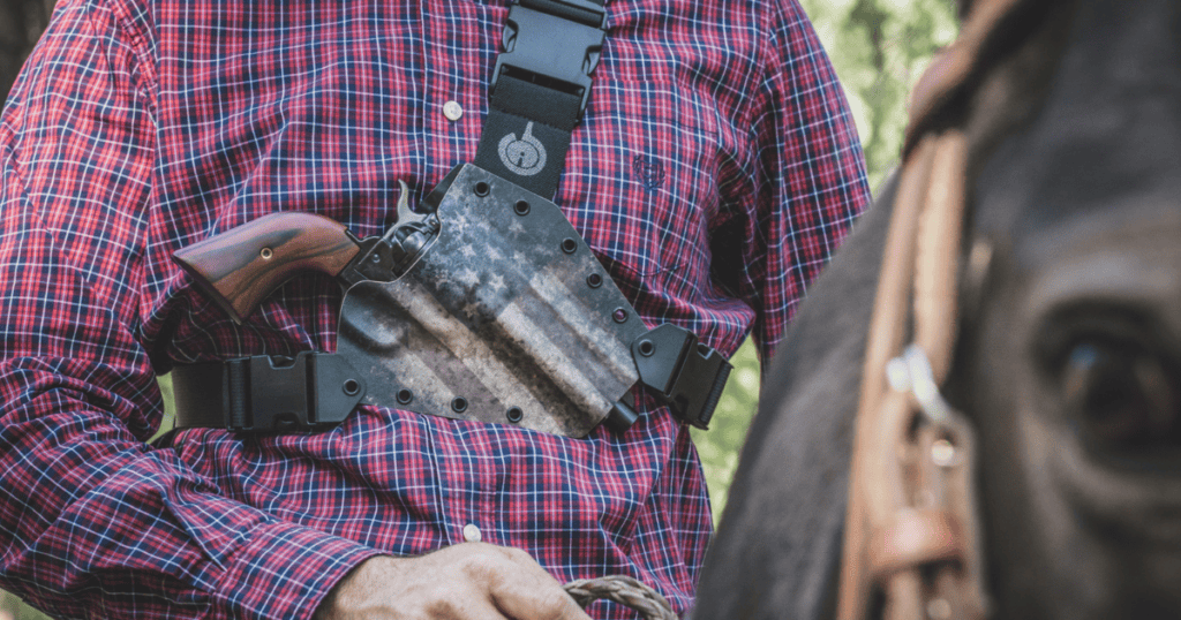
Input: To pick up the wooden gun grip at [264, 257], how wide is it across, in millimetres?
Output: 43 millimetres wide.
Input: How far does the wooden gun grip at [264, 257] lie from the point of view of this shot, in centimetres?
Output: Estimated at 75.3 centimetres.
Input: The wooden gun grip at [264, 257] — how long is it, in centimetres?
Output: Estimated 10.0 centimetres.
